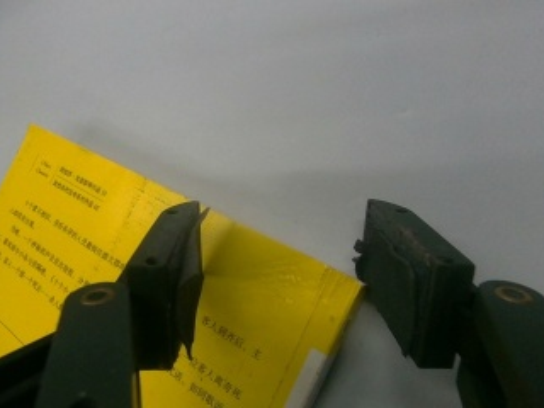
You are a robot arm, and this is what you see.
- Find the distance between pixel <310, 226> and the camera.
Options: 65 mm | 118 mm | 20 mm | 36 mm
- 118 mm
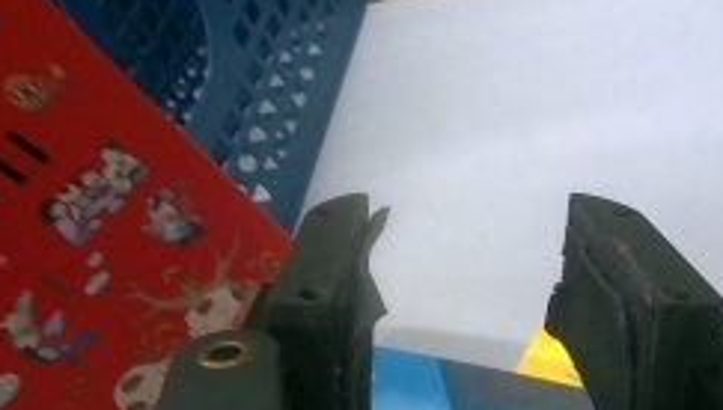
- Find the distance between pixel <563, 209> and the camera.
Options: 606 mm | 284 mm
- 284 mm
